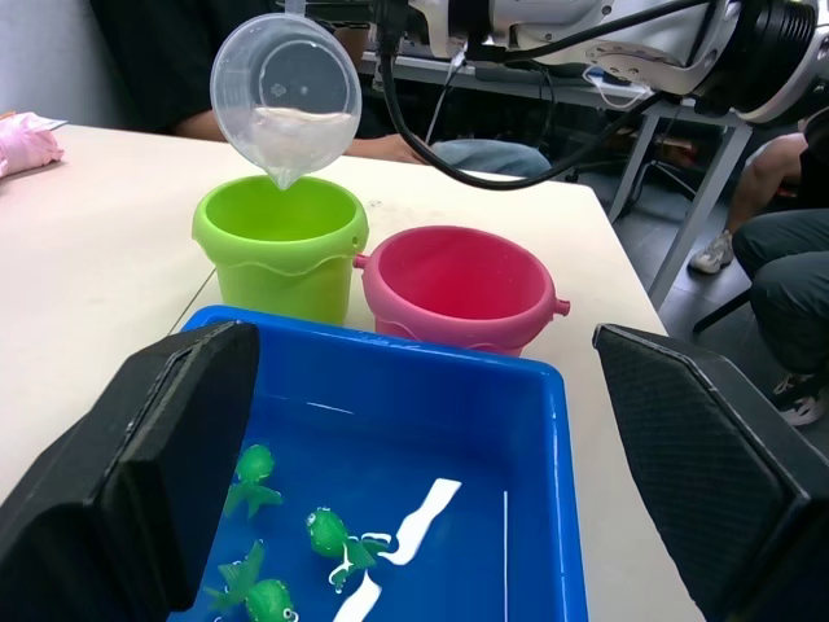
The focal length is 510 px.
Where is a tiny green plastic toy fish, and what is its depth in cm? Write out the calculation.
Pixel: (254, 467)
Edge pixels: (251, 516), (259, 444)
Size in pixels = √((259 - 251)² + (516 - 444)²) = 72 px
Physical size ≈ 3.3 cm
Depth = focal length · physical size / size in pixels = 510 · 3.3 / 72 = 23.4 cm
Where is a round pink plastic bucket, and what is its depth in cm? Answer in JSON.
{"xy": [454, 285], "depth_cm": 34.0}
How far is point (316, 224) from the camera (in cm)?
36.8
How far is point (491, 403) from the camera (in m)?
0.250
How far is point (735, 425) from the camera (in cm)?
6.0
